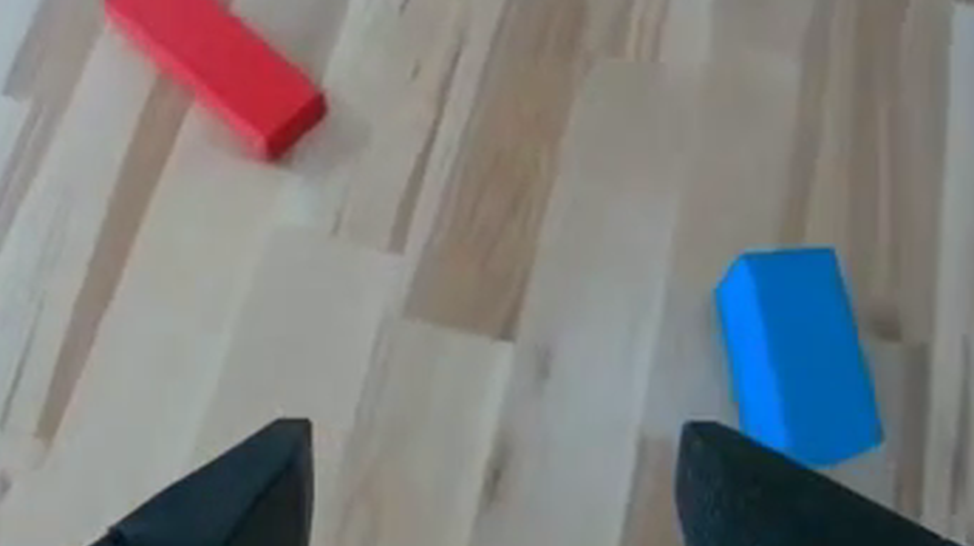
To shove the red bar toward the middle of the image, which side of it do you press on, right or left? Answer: left
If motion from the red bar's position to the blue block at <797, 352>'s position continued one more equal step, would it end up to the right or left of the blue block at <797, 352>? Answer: right
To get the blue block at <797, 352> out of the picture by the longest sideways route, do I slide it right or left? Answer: left
